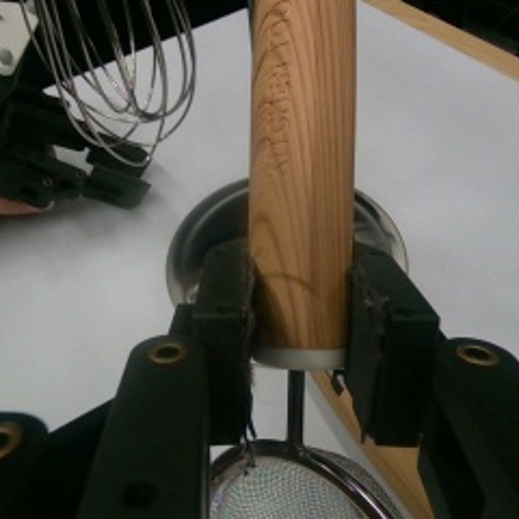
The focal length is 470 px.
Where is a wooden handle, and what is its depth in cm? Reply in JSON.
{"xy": [303, 31], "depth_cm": 9.5}
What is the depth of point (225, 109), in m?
0.391
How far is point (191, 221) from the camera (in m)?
0.316
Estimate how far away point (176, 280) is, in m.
0.291
